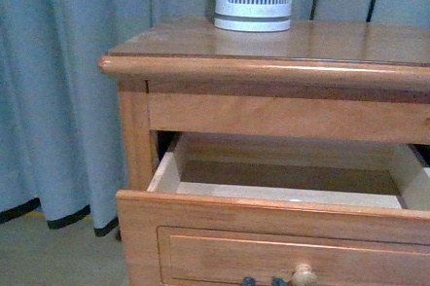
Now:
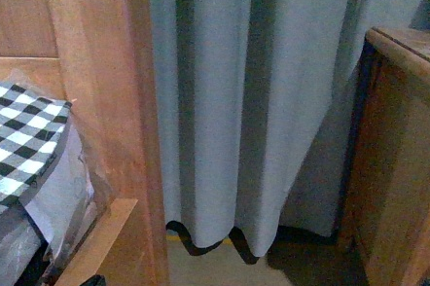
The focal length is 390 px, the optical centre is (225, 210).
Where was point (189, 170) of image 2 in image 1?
hidden
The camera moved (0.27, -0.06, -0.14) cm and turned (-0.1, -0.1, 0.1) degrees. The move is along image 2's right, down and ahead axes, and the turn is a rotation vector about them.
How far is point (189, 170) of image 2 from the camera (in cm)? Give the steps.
Match in image 1: hidden, so can't triangulate
Depth ≈ 81.5 cm
